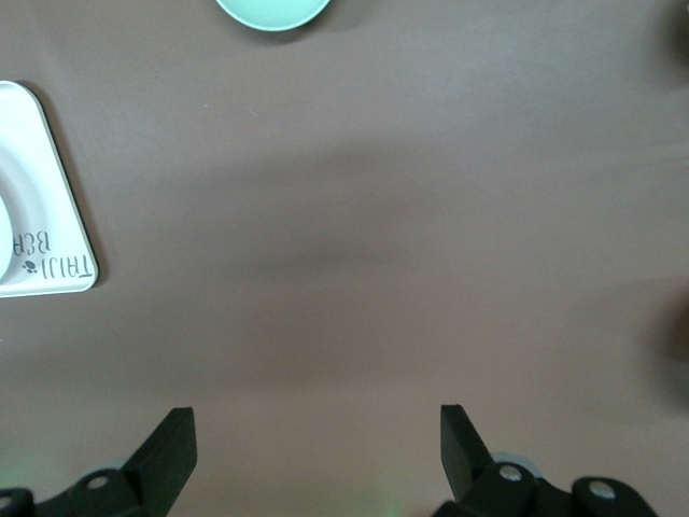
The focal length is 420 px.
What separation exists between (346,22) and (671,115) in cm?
33.7

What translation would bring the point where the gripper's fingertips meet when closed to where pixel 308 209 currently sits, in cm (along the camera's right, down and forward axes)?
(-3.5, -12.0, 32.9)

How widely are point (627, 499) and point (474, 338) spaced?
17.36 inches

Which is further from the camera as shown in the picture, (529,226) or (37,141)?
(37,141)

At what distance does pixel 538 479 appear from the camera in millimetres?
107

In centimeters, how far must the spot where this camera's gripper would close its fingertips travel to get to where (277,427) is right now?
49.4

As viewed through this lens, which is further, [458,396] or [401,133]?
[458,396]

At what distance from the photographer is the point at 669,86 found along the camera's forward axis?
401 mm

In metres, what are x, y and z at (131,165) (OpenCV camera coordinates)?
(-0.262, -0.116, 0.504)

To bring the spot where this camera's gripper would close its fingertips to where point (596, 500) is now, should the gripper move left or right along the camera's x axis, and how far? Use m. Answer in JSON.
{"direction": "right", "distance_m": 0.066}

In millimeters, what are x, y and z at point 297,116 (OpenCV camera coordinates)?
(-54, -158, 459)

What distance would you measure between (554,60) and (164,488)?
0.47m

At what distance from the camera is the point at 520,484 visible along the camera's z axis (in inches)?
3.91

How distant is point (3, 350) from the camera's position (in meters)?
0.63

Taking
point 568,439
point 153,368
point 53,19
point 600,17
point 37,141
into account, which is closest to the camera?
point 600,17

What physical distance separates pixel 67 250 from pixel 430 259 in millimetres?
478

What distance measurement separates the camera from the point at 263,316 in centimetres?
55.1

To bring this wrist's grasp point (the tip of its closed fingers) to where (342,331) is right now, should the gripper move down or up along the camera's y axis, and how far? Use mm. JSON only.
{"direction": "down", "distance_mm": 32}

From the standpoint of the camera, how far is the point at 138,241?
539 millimetres

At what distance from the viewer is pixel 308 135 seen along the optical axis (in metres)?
0.46

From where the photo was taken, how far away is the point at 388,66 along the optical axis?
0.43 meters

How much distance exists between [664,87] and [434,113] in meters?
0.22

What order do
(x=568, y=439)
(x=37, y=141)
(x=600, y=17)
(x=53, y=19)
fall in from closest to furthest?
(x=600, y=17) → (x=53, y=19) → (x=37, y=141) → (x=568, y=439)

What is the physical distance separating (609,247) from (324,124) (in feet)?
1.13

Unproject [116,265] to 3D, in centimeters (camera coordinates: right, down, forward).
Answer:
(-30.9, 0.7, 55.6)

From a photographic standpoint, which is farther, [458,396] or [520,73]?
[458,396]

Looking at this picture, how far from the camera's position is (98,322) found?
592 millimetres
